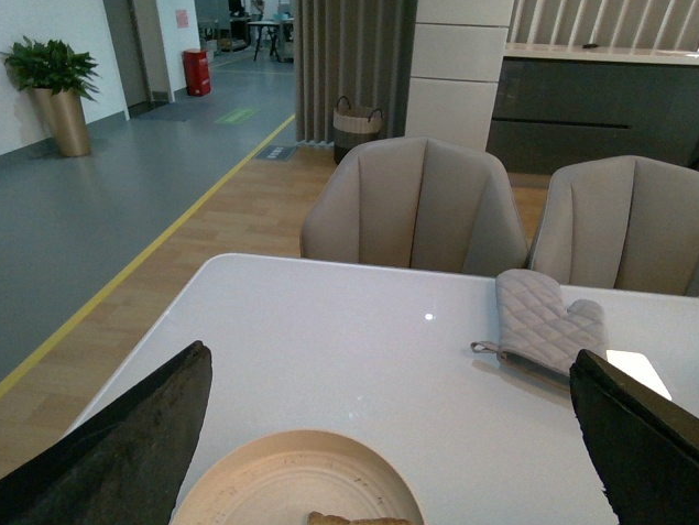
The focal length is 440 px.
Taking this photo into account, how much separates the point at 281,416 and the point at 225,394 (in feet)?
0.264

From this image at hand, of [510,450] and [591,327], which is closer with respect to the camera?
[510,450]

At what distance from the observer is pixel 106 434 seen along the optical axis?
68 mm

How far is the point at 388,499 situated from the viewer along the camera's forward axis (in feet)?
1.331

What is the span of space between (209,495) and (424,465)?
21.5 cm

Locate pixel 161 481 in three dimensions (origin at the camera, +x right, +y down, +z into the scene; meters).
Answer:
(-0.034, 0.040, 0.079)

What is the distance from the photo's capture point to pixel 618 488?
84 mm

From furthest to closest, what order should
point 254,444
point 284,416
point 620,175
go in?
point 620,175 → point 284,416 → point 254,444

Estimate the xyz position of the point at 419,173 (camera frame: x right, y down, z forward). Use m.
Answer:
(0.141, -0.179, 0.885)

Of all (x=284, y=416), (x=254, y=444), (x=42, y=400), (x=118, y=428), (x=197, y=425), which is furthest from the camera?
(x=42, y=400)

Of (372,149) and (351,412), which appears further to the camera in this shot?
(372,149)

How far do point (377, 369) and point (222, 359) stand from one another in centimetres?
20.8

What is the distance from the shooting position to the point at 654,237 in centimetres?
85.9

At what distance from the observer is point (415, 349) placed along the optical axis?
0.615 meters

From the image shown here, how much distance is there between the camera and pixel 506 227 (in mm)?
836

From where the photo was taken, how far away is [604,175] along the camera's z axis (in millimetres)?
848

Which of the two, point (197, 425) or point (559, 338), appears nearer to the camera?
point (197, 425)

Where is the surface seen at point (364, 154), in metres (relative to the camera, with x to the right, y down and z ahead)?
(0.031, -0.216, 0.884)

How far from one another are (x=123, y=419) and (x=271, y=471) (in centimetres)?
40.7

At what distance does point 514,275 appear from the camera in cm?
74.5

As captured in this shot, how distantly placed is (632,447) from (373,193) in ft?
2.736

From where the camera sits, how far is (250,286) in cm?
75.8

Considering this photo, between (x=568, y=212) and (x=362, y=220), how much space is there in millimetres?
401
